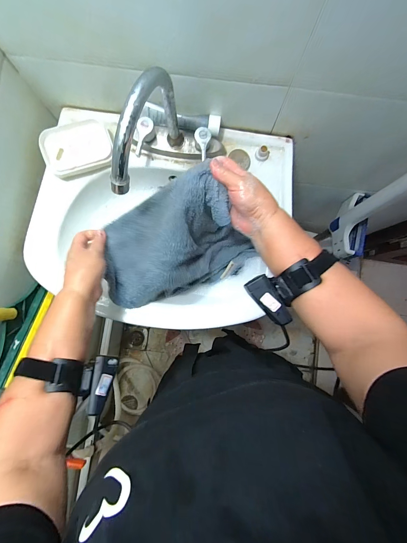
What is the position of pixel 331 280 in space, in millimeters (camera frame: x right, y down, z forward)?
(148, 10, 311)

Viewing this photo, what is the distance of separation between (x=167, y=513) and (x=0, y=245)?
1.487 ft

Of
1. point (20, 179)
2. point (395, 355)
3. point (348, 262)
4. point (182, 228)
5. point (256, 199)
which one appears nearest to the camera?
point (395, 355)

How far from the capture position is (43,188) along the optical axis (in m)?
0.489

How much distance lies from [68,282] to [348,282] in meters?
0.354

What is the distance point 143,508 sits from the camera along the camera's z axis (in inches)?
7.04

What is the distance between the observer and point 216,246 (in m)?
0.504

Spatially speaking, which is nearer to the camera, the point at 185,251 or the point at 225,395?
the point at 225,395

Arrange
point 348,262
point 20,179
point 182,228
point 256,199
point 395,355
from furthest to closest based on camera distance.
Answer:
point 348,262
point 20,179
point 182,228
point 256,199
point 395,355

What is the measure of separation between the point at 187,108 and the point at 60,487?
550mm

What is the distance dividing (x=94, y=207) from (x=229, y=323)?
36.1 centimetres

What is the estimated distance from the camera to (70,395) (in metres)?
0.305

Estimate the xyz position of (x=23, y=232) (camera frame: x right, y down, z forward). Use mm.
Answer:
(-323, -69, 476)

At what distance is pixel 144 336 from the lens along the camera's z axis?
1.230 metres

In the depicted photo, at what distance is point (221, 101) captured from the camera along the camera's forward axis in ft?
1.496

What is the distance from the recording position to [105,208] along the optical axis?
1.866 ft

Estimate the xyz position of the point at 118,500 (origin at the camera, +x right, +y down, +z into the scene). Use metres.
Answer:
(-0.057, 0.154, 0.182)

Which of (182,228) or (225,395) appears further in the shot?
(182,228)

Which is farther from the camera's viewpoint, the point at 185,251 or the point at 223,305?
the point at 223,305

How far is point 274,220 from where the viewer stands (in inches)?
13.38

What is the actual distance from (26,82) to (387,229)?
1.129 meters

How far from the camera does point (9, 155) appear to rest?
43.2 centimetres

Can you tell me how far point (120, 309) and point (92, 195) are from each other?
0.775ft
